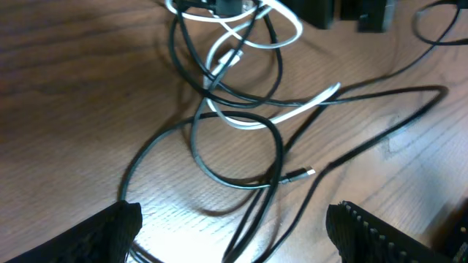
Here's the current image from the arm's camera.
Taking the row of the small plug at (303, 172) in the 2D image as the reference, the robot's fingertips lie below it.
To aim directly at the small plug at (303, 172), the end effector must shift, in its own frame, down.
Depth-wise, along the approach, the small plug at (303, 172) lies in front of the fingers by 0.130 m.
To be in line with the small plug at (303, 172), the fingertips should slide 0.070 m to the right.
